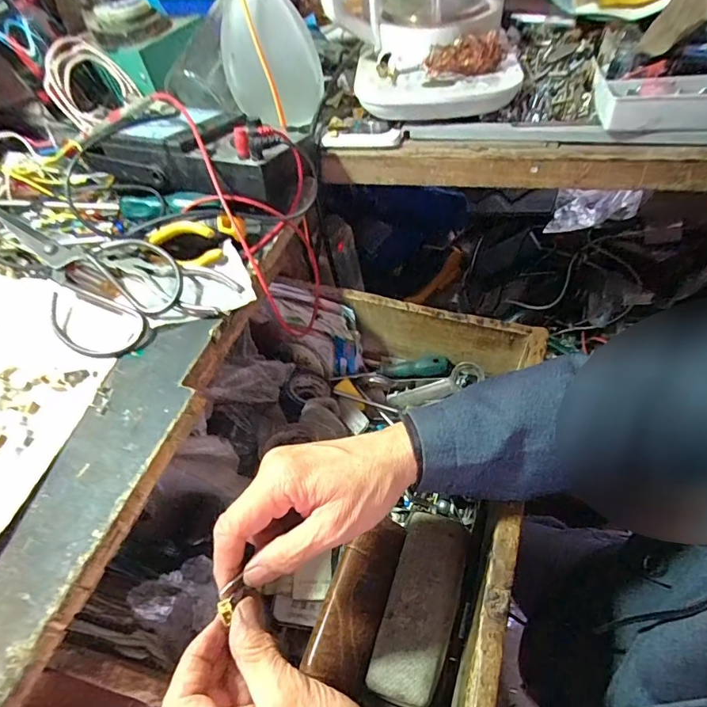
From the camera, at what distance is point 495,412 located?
31.7 centimetres

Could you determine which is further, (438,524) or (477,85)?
(477,85)

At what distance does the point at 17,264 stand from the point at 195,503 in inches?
10.28

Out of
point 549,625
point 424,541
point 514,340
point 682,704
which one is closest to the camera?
point 682,704

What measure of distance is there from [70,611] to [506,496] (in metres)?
0.284

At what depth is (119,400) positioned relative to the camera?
342 mm

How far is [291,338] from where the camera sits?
0.527 meters

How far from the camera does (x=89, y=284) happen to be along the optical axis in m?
0.411

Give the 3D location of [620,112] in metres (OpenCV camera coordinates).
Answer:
(0.237, -0.207, 0.417)

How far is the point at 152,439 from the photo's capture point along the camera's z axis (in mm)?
314

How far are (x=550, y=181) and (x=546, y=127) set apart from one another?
0.158ft

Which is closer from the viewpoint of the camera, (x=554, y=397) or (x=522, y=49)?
(x=554, y=397)

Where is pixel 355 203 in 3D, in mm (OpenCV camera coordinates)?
(8, -234, 795)

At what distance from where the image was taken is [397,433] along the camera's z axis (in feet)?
1.023

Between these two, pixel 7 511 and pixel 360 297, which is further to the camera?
pixel 360 297

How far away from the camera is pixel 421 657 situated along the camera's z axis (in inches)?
12.77

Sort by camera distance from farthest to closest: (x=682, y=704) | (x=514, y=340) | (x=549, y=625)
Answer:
(x=549, y=625) → (x=514, y=340) → (x=682, y=704)

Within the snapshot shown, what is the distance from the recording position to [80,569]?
26.1 centimetres

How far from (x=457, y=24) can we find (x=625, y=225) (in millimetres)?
397

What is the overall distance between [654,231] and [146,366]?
0.711 m

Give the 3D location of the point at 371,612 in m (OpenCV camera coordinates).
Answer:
(0.016, 0.223, 0.364)

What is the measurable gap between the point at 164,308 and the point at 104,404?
9.0cm

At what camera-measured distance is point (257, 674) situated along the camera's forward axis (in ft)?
0.776
